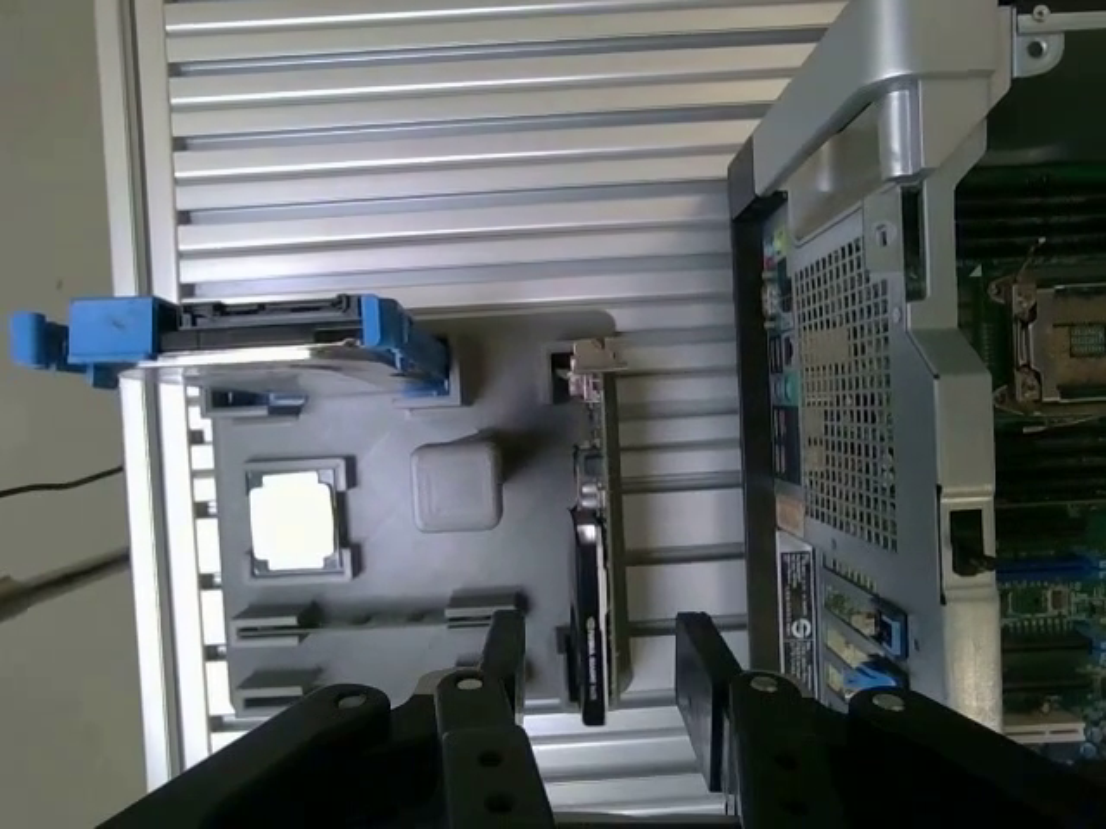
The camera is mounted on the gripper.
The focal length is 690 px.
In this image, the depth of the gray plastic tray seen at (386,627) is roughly 35.1 cm.
